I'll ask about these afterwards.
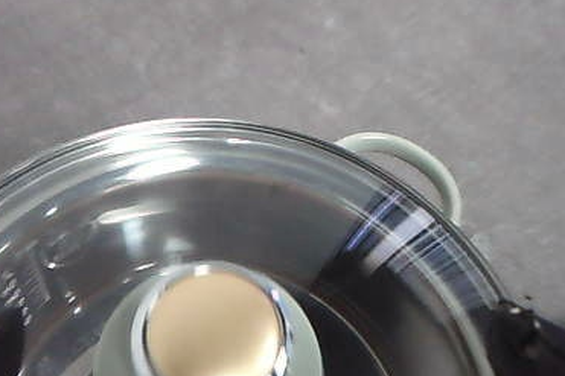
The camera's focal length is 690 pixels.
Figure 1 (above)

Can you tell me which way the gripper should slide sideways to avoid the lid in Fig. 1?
right
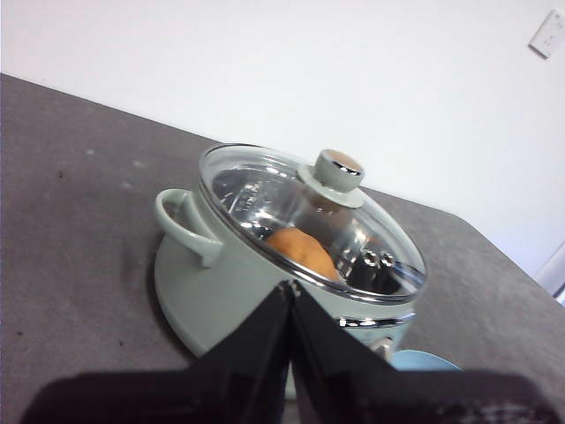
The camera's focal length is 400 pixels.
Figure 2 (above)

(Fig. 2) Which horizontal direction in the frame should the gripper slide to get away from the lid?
left
